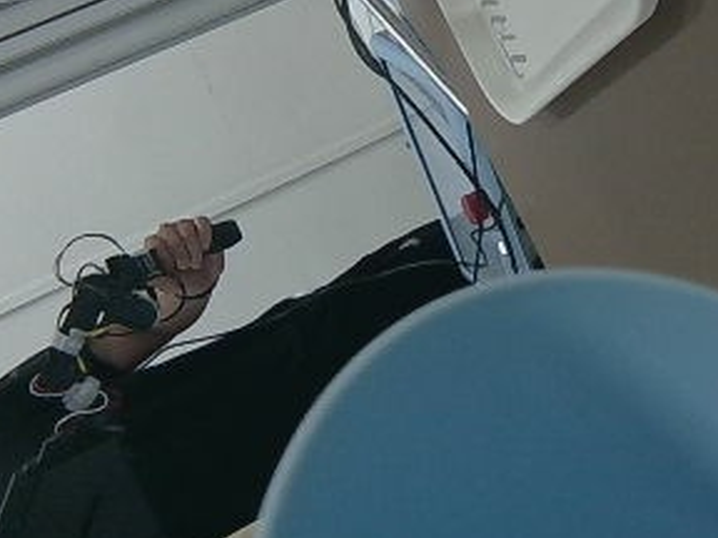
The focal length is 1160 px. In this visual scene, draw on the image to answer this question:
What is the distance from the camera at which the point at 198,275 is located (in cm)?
142.4

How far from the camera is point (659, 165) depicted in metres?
0.418

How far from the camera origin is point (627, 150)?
0.440 m

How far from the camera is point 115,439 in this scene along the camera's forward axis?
1.207m

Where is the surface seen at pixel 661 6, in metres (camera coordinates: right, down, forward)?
(0.095, -0.083, 0.354)

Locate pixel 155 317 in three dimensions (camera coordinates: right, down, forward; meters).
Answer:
(-0.214, 0.050, 1.281)

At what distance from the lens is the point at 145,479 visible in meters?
1.214

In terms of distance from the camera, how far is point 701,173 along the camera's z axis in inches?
15.18

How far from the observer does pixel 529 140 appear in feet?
1.818

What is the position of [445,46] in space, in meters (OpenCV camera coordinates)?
(0.045, -0.118, 0.607)

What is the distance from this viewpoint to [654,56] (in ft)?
1.239

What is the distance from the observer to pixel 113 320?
1.271m
